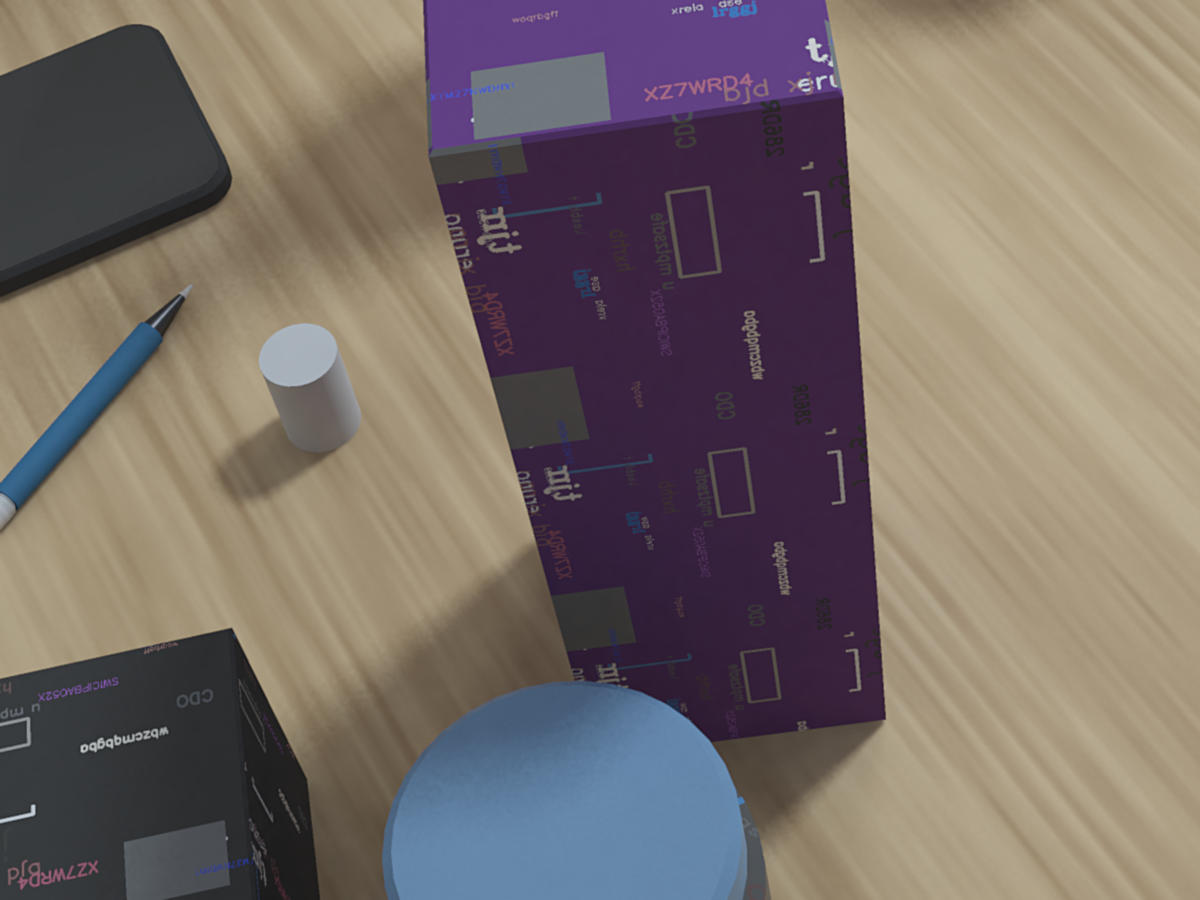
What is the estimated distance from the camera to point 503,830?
0.40 m

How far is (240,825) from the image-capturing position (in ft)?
1.45

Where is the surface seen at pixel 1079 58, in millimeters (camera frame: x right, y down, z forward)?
(128, -104, 620)

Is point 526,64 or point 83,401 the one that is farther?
point 83,401

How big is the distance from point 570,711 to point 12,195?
291mm

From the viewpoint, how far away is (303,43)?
66.3 centimetres

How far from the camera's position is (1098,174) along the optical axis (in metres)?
0.59

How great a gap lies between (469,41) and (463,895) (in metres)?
0.14

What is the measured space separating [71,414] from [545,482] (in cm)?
19.7

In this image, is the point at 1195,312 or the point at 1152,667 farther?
the point at 1195,312

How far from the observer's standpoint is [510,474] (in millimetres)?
564

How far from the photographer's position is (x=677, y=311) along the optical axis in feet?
1.29

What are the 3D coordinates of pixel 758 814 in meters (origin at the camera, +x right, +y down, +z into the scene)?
(0.034, 0.079, 0.501)

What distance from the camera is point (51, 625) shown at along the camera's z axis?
1.822ft

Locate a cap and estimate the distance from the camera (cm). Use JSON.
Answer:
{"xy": [310, 387], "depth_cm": 55.5}

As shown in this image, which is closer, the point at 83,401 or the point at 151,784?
the point at 151,784

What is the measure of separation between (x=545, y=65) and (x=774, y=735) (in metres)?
0.20

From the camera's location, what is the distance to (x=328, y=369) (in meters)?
0.56
